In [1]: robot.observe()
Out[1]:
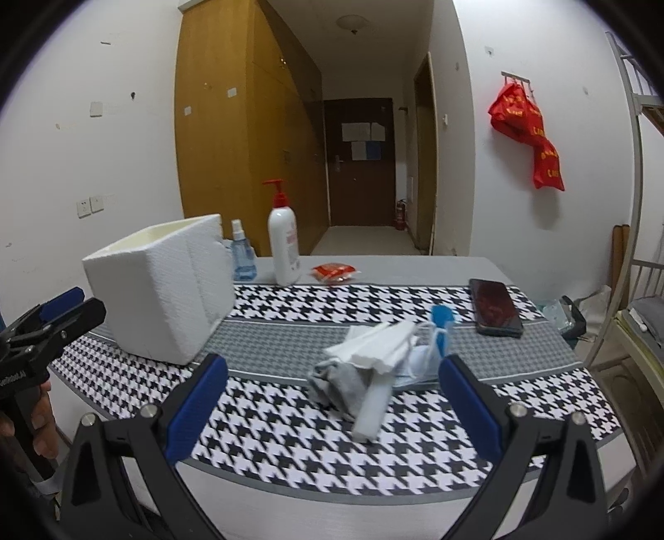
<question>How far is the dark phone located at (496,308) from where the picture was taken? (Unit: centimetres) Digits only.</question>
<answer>34.4</answer>
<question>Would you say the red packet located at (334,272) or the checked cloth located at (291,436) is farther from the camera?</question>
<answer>red packet</answer>
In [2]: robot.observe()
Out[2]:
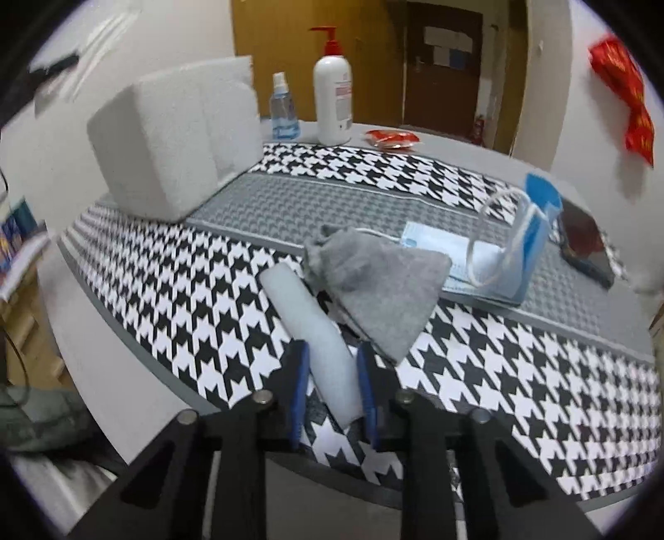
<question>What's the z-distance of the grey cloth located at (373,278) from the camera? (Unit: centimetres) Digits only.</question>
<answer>13.7</answer>
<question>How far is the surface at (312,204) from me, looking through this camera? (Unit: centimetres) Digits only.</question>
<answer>23.4</answer>
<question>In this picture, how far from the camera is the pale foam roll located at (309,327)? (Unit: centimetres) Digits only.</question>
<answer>13.2</answer>
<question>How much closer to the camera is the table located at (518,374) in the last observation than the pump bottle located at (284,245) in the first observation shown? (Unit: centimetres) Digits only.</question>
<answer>33.8</answer>
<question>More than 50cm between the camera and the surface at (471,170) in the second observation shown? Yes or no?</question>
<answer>No.</answer>
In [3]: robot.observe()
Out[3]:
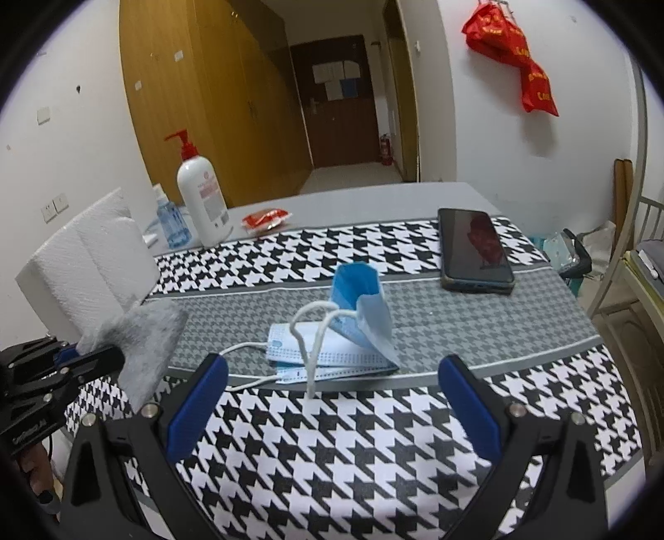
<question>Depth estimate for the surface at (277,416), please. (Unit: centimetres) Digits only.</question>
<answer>15.7</answer>
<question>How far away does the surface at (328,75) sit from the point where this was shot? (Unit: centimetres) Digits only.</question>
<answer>270.8</answer>
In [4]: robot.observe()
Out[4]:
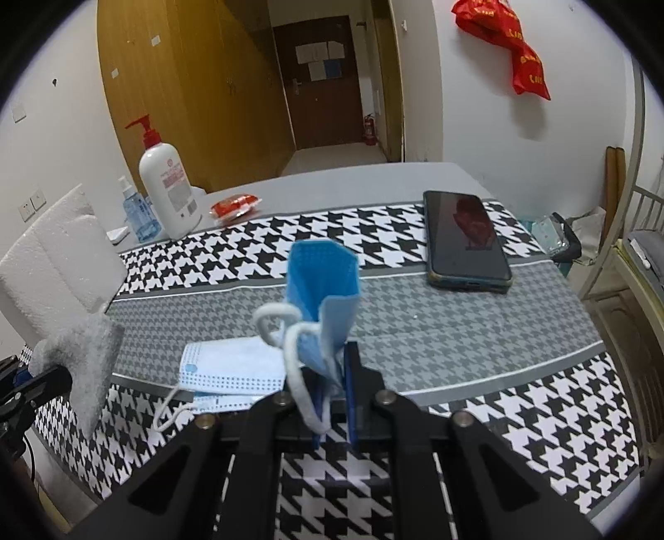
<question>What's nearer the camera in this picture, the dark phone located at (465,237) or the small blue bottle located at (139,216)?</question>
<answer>dark phone</answer>
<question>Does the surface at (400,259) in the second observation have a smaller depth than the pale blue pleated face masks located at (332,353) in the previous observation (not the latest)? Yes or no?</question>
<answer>Yes.</answer>
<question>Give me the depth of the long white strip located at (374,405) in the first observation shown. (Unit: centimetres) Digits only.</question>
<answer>21.0</answer>
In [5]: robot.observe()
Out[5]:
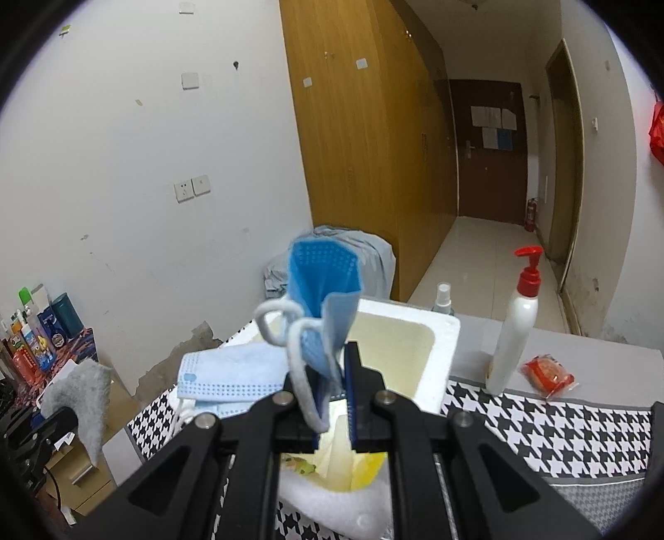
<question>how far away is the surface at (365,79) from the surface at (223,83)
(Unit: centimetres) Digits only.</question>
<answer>72.0</answer>
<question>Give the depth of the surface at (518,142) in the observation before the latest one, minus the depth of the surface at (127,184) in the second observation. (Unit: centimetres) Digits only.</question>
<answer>69.1</answer>
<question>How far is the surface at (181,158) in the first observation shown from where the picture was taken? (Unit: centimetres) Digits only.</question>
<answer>138.2</answer>
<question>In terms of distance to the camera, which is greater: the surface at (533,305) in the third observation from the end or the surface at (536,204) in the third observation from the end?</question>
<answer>surface at (536,204) in the third observation from the end</answer>
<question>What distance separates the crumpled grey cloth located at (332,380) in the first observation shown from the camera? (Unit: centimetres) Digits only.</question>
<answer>21.3</answer>
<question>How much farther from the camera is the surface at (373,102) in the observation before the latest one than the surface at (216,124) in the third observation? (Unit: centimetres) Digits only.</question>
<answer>172.6</answer>
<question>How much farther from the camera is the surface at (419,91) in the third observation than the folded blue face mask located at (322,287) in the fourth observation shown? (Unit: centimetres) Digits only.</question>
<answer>122.1</answer>
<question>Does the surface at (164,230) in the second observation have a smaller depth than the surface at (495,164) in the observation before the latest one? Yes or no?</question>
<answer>Yes.</answer>
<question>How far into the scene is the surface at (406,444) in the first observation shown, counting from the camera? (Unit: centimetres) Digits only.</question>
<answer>18.6</answer>
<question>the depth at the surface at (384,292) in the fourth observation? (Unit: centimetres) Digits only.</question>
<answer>20.3</answer>
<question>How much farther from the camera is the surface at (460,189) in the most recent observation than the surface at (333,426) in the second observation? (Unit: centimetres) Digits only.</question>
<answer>308.0</answer>
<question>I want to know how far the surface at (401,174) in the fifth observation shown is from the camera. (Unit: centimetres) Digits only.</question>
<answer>131.6</answer>
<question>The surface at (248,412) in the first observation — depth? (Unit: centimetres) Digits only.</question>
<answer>22.7</answer>
